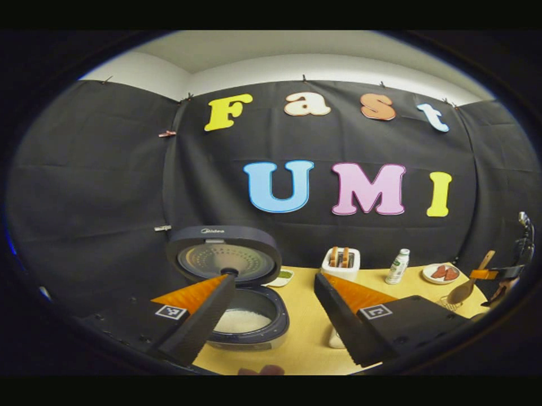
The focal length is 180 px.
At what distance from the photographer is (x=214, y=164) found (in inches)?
35.40

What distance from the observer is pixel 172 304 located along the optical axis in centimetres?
7.9

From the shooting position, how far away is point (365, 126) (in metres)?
0.699

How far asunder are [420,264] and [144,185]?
1587 millimetres

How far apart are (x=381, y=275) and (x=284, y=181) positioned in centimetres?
67.8

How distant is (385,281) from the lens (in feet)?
1.858

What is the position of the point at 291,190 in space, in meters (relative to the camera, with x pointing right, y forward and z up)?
(0.094, 0.836, 0.065)

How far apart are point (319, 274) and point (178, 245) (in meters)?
0.261

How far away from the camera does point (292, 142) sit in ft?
2.643

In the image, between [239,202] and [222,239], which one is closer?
[222,239]

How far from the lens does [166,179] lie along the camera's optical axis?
3.160 ft

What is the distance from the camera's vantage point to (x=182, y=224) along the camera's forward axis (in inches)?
38.49

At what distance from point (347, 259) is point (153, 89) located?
151.5 cm

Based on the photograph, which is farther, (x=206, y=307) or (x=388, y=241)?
(x=388, y=241)

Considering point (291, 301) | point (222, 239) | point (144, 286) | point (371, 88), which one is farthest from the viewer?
point (144, 286)

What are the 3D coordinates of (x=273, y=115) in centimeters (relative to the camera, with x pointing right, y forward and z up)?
(1.0, 81.0, 50.4)

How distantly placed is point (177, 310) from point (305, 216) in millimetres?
782

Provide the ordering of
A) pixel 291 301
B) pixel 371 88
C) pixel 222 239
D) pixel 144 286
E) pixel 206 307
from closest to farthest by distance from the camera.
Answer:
1. pixel 206 307
2. pixel 222 239
3. pixel 291 301
4. pixel 371 88
5. pixel 144 286

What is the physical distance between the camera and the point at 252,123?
0.838 meters

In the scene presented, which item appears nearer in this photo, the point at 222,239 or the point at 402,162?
the point at 222,239

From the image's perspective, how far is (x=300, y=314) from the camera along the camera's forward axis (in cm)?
45.1

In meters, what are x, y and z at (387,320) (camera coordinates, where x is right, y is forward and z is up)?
(0.052, 0.051, -0.060)

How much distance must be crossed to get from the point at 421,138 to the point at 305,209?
756 millimetres
